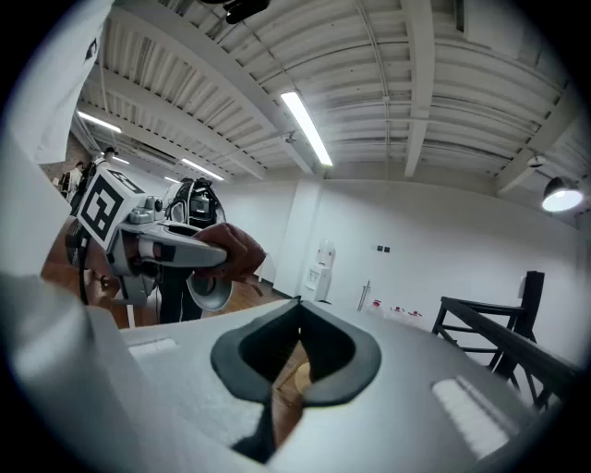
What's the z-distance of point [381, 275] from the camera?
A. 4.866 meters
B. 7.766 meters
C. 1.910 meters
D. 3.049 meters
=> C
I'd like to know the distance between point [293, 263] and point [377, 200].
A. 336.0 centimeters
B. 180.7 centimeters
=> B
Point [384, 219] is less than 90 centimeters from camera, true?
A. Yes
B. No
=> B
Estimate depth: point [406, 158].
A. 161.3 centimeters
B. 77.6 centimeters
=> A
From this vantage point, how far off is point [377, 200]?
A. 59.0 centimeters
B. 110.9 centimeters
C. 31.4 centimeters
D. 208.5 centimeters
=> D
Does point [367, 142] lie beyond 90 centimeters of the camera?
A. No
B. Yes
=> B
